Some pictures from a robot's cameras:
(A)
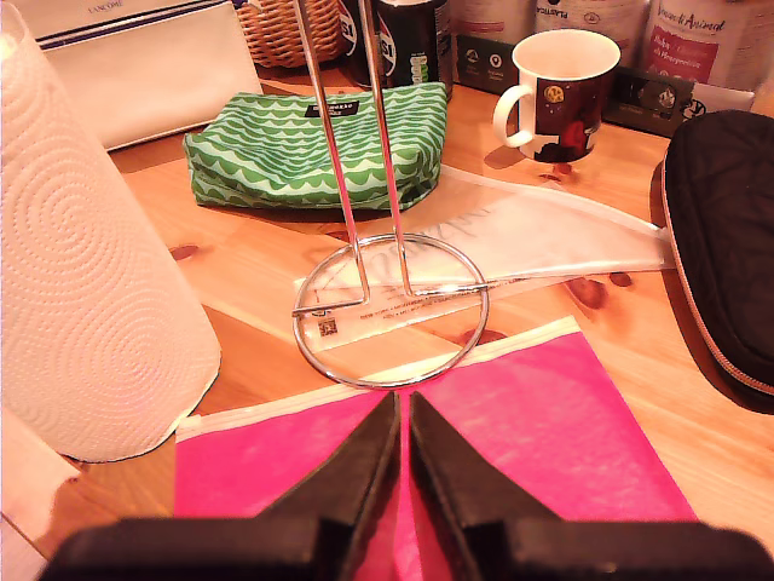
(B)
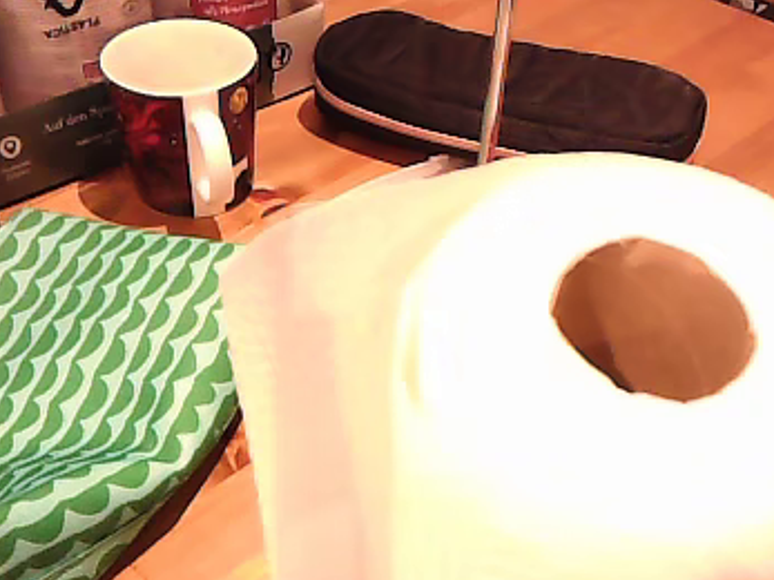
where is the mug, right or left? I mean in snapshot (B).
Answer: Left
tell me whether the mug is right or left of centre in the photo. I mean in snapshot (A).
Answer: Right
